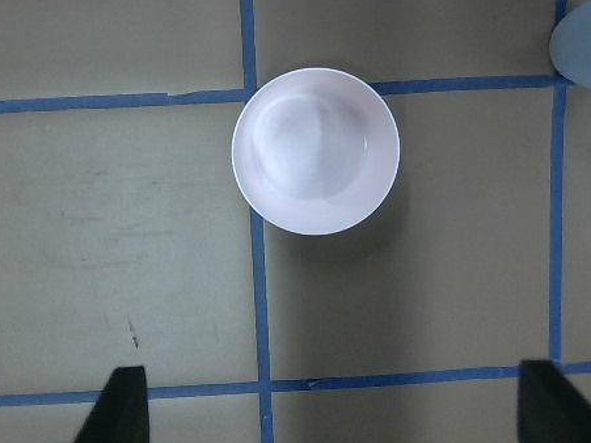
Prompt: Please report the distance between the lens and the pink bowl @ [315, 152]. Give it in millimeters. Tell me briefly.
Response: Seen from the camera, the pink bowl @ [315, 152] lies at a depth of 475 millimeters.

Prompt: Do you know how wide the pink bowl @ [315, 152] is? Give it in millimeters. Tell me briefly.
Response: The width of the pink bowl @ [315, 152] is 122 millimeters.

